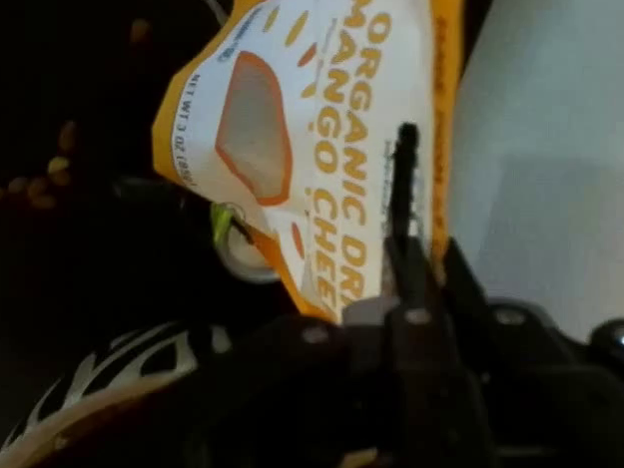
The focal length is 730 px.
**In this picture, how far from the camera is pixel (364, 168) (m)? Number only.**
0.178

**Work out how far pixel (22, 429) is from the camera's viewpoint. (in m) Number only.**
0.517

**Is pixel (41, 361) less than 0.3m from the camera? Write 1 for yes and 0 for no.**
0

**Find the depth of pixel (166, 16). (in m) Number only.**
0.490

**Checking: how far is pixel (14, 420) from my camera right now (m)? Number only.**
0.639

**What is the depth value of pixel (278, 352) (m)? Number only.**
0.115

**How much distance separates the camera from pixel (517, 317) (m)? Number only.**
0.129

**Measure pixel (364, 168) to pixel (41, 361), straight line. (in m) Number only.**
0.514

